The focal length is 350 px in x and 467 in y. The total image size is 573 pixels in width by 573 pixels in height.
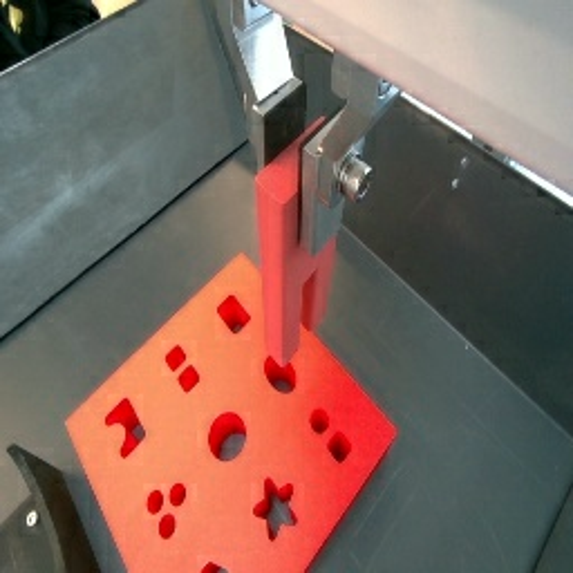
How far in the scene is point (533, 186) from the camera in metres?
0.28

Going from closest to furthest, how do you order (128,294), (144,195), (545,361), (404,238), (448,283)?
(545,361) → (448,283) → (404,238) → (128,294) → (144,195)

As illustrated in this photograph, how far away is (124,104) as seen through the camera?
0.50 metres

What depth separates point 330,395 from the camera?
13.32 inches

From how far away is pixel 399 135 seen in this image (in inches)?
14.29

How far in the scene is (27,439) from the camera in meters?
0.38

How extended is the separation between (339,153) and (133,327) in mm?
395

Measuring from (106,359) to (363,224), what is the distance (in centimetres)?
34.9

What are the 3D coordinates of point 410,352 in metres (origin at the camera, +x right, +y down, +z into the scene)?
(0.152, 0.058, 0.406)

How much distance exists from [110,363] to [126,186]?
0.20 meters

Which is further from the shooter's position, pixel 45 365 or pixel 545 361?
pixel 45 365

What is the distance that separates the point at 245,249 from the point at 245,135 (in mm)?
174

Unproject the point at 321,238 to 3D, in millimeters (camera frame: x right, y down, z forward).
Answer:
(17, -15, 143)

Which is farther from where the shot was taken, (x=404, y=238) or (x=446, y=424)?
(x=404, y=238)

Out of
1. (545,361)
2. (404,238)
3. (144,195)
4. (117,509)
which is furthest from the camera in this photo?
(144,195)

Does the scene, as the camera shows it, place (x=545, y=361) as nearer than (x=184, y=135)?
Yes

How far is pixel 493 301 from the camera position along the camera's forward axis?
357 mm

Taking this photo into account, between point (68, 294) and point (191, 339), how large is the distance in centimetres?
21.5

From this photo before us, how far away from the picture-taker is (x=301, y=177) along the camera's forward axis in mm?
130

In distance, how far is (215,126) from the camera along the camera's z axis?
0.56 m

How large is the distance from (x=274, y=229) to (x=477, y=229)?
0.28 meters

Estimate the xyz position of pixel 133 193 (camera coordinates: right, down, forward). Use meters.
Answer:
(-0.213, -0.101, 0.505)

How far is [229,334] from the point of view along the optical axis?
37.3cm
